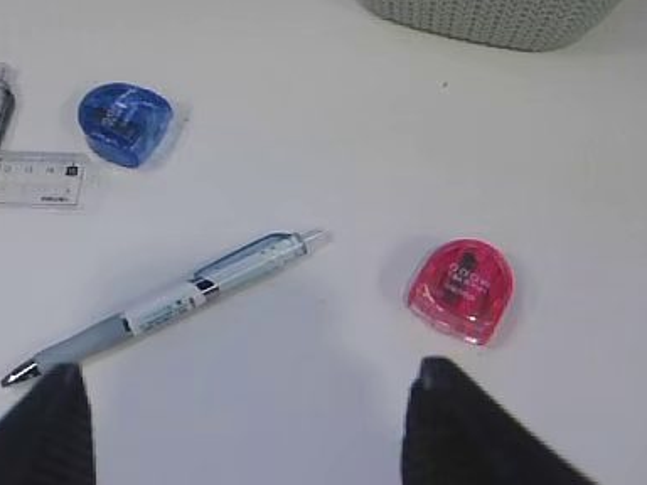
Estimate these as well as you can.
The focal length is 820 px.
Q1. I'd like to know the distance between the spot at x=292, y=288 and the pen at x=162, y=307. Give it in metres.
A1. 0.06 m

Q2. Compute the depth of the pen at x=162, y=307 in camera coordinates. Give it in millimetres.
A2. 344 mm

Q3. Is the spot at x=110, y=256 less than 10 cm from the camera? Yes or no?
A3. no

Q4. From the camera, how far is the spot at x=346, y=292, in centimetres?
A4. 36 cm

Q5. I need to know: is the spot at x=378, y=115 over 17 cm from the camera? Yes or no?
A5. yes

